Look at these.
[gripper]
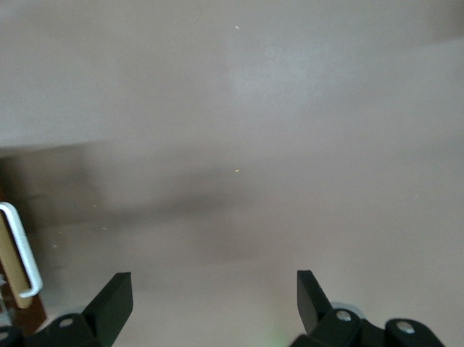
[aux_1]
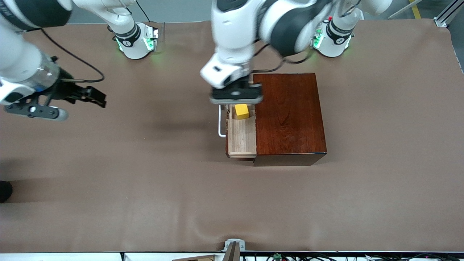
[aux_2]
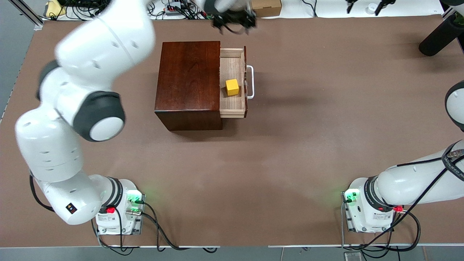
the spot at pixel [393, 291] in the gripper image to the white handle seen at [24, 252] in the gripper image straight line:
75 centimeters.
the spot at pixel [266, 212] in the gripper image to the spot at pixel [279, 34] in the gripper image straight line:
35 centimeters.
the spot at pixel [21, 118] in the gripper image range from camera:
55 centimeters.
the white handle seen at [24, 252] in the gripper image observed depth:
45 centimeters.
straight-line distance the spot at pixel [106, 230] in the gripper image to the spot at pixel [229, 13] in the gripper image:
51 centimeters.
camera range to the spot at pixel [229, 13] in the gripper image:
51 centimeters.
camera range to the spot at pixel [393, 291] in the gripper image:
65 centimeters.
